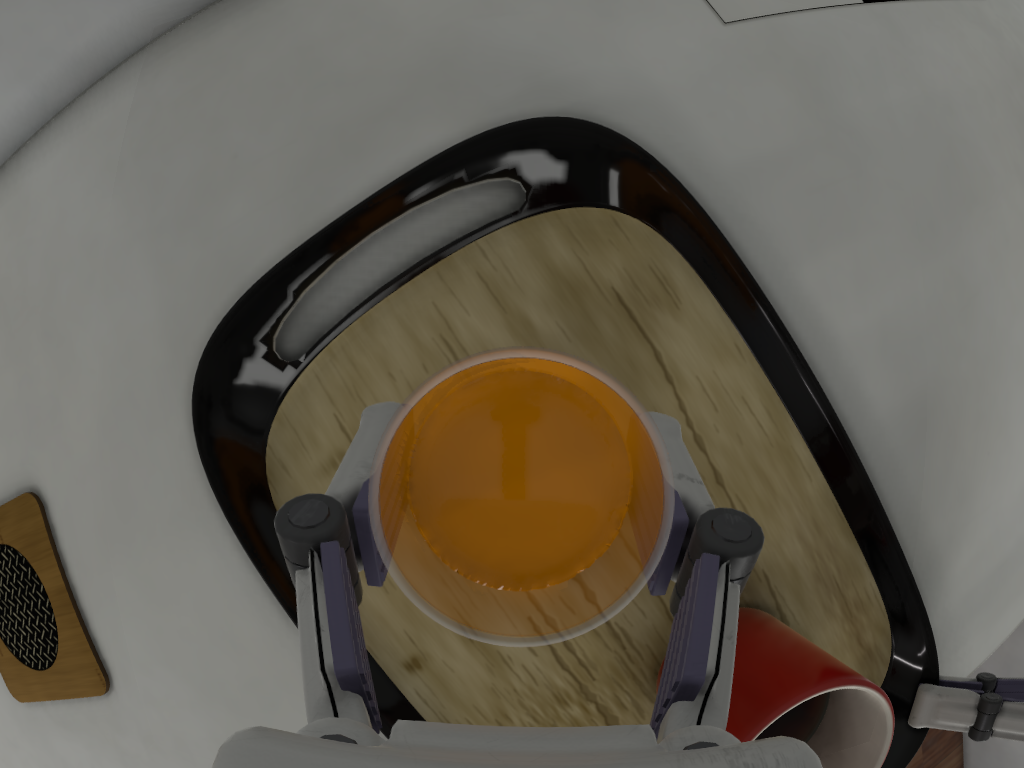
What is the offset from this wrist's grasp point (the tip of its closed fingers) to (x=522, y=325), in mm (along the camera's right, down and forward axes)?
(3, -49, 106)

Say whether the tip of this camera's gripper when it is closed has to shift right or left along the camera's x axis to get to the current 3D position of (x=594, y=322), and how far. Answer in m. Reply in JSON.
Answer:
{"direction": "right", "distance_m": 0.036}

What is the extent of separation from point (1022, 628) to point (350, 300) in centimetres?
143.4

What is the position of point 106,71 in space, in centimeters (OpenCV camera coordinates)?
(-29.2, -22.5, 25.4)

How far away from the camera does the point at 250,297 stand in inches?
8.14

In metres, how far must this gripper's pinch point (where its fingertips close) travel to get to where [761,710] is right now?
0.122

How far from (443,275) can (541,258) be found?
0.046 m

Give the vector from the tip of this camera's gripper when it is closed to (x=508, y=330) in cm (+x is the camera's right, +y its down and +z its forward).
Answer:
(-0.4, -4.7, 10.6)

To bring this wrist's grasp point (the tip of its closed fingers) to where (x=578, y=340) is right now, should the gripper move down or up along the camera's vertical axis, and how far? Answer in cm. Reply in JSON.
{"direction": "up", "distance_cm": 4.2}

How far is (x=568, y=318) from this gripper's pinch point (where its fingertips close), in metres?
0.121

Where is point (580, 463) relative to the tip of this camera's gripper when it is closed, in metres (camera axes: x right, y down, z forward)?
(0.015, -0.003, -0.005)

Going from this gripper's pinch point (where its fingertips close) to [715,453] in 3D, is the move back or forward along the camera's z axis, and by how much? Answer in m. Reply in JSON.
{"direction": "forward", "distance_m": 0.103}

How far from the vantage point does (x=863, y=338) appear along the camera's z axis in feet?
0.805

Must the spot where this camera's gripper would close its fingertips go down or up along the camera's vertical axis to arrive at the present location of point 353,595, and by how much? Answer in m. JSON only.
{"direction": "down", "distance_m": 0.018}

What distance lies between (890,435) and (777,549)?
3.75 inches

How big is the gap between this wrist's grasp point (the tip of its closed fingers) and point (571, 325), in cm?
12.0

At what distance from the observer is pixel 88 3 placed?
0.194m

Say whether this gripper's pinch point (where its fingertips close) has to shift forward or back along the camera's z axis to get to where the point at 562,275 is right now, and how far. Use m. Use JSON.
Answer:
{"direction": "forward", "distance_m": 0.108}

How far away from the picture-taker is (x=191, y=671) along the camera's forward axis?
0.232 m

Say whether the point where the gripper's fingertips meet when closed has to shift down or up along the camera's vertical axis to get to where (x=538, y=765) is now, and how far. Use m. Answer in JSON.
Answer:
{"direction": "down", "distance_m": 0.018}
